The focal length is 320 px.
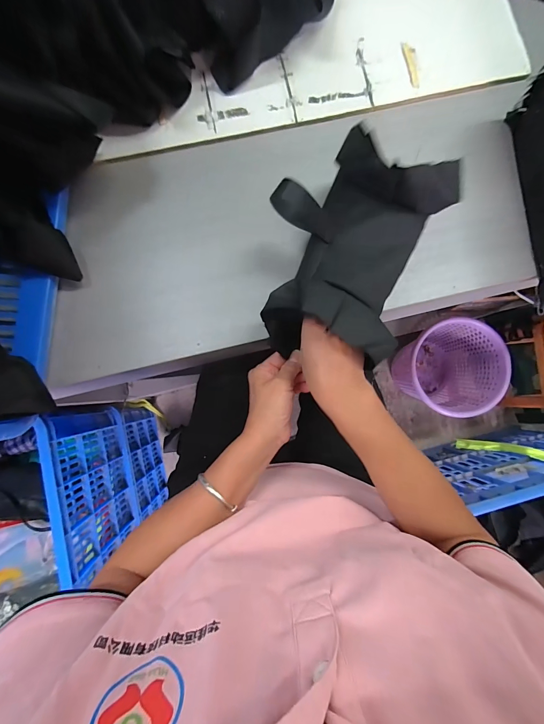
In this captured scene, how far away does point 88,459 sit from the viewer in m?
0.686

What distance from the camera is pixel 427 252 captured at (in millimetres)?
457

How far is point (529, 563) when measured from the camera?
1024mm

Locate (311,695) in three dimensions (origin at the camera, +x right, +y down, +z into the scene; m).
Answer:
(0.019, 0.157, 0.153)

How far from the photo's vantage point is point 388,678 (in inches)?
6.98

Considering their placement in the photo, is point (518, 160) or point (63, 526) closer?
point (518, 160)

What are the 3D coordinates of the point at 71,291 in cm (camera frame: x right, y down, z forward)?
(-26.0, -9.2, 42.0)

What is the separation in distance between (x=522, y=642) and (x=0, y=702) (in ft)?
1.052

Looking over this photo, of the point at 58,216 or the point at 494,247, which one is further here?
the point at 494,247

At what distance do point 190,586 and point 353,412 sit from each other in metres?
0.212

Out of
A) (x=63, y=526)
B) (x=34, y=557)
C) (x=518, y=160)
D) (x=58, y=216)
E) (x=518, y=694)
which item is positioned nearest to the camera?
(x=518, y=694)

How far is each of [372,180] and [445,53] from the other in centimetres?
32.4

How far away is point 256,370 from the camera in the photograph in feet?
1.337

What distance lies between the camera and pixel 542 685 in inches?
6.76

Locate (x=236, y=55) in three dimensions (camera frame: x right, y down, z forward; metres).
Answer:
(-0.046, -0.398, 0.420)

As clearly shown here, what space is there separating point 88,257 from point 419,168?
1.331 ft

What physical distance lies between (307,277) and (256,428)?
0.585ft

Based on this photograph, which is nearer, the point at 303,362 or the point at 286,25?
the point at 303,362

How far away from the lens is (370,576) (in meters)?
0.243

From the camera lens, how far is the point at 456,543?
319 mm

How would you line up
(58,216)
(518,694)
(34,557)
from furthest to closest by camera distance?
(34,557) > (58,216) > (518,694)

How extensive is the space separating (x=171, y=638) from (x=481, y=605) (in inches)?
8.03

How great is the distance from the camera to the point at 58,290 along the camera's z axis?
0.417 metres
